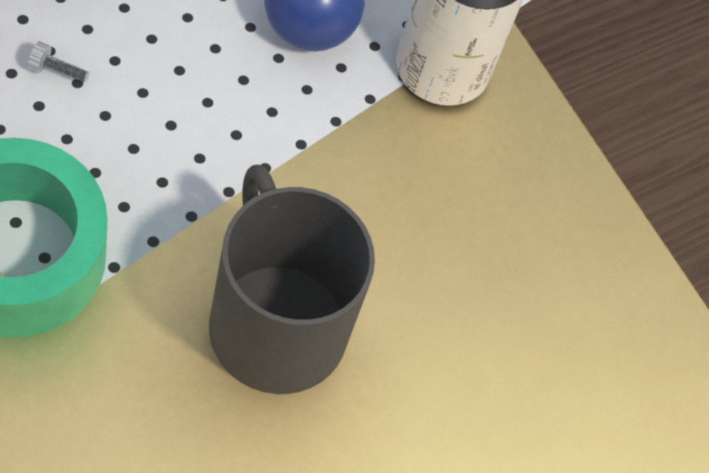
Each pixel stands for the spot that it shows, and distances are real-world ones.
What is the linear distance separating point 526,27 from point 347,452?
122.6 centimetres

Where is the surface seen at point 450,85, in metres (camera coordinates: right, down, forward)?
(0.063, -0.099, 1.074)

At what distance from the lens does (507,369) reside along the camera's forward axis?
1.020 m

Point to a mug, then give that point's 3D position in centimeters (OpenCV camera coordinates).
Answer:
[288, 278], at (-4.1, 2.6, 102.1)

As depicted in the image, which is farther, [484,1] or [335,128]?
[335,128]

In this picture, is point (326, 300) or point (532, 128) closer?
point (326, 300)

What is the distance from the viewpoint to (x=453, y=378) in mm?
1011

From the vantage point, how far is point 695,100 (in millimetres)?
2103

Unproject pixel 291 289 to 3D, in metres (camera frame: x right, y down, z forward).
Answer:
(-0.039, 0.033, 1.017)

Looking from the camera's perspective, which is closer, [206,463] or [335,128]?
[206,463]

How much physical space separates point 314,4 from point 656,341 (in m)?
0.309

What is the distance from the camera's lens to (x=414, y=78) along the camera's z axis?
1.084 metres

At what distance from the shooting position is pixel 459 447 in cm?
99.1

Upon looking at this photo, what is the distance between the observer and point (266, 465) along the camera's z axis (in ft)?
3.173

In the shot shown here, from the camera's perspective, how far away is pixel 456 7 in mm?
1001

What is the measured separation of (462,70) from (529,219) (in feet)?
0.352

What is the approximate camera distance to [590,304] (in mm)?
1050

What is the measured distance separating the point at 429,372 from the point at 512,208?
0.435 ft
